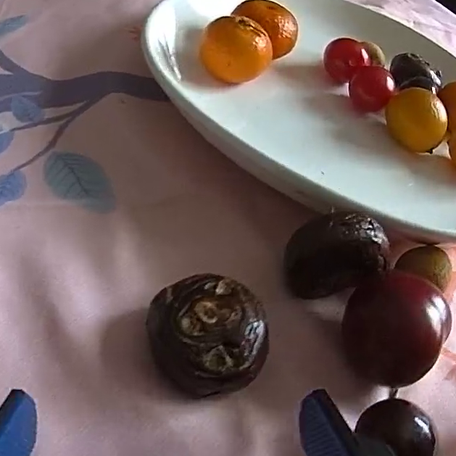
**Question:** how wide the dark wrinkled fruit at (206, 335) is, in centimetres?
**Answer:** 3.7 centimetres

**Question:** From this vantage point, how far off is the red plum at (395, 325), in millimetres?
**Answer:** The depth is 128 millimetres.

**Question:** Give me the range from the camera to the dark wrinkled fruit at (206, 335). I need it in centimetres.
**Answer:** 13.1 centimetres.

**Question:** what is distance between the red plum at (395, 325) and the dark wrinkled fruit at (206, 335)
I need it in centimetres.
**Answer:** I get 6.1 centimetres.

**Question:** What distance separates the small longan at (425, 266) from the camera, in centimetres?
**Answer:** Roughly 15.4 centimetres.

